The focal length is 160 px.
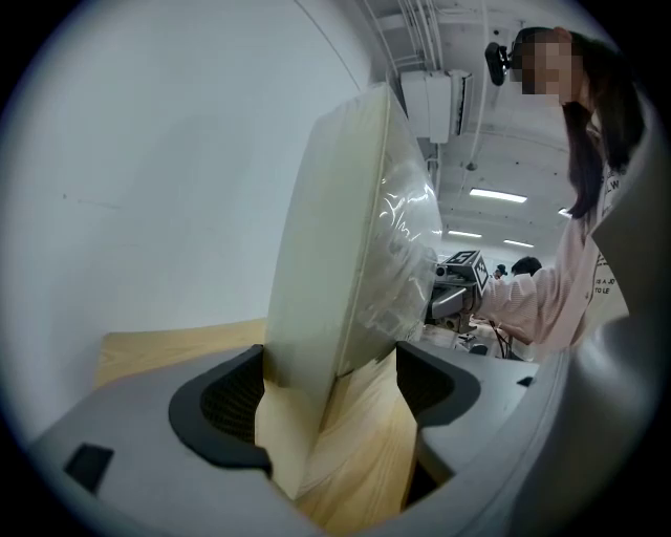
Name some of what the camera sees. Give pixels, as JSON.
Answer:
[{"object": "folder", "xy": [336, 240]}]

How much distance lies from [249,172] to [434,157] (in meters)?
3.042

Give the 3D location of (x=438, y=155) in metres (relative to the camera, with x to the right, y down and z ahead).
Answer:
(1.662, -1.831, 1.968)

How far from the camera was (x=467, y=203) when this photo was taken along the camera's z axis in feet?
13.096

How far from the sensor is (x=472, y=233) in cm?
467.2

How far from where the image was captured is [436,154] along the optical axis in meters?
2.031

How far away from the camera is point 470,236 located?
4.946 metres

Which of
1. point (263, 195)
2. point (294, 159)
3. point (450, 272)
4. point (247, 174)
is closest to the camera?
point (450, 272)

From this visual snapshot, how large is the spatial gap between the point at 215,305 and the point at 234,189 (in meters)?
0.305

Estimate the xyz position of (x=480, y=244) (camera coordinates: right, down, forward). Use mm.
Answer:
(5398, -890, 4655)

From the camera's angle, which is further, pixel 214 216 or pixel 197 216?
pixel 214 216

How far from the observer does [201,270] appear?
30.7 cm

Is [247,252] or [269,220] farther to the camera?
[269,220]

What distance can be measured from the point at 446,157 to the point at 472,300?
445.6 cm

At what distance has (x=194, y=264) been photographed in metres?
0.290

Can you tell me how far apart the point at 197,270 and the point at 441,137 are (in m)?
2.885

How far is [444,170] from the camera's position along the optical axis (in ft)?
10.641

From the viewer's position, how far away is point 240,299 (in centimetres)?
41.1
